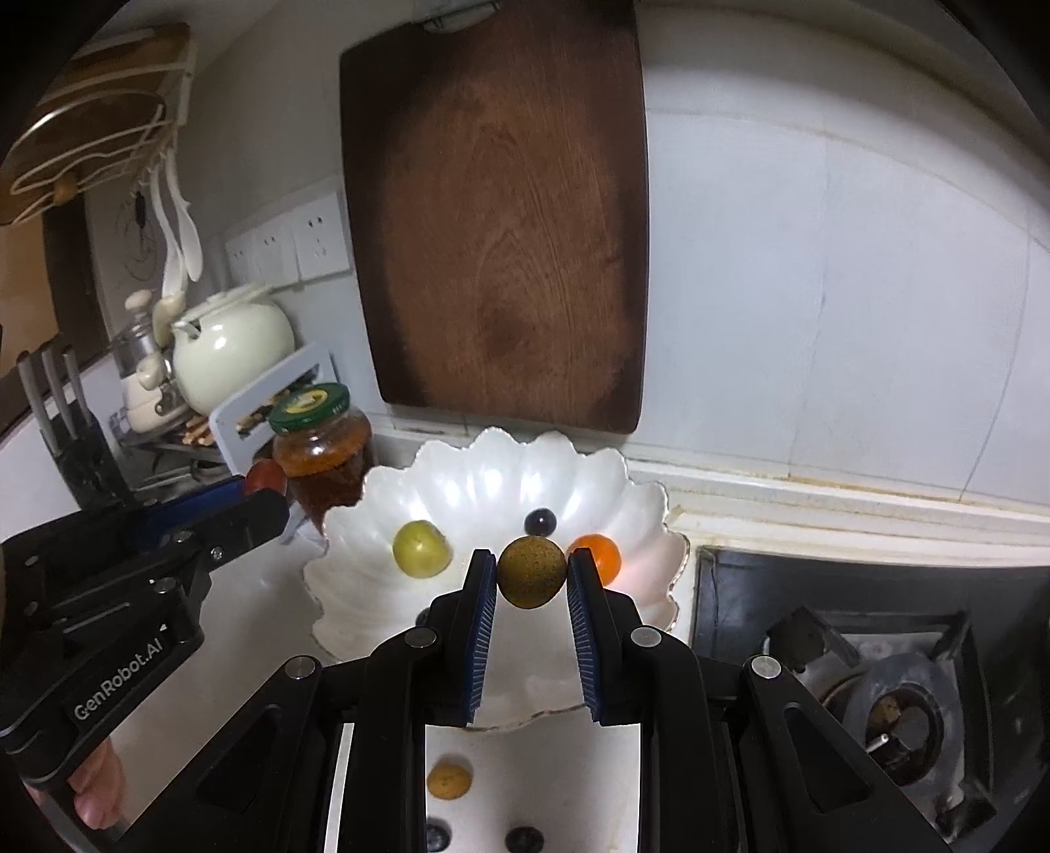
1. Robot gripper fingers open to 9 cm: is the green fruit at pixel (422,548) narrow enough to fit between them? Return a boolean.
True
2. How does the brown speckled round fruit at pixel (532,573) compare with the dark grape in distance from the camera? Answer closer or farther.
closer
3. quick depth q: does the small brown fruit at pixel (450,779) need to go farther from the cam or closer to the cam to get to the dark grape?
farther
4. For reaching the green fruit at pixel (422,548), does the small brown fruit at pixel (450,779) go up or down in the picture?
up
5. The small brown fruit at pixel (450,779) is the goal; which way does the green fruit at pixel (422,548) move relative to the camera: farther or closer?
closer
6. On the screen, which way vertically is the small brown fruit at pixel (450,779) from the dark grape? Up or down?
down
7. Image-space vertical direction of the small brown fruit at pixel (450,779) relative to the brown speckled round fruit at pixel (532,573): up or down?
down
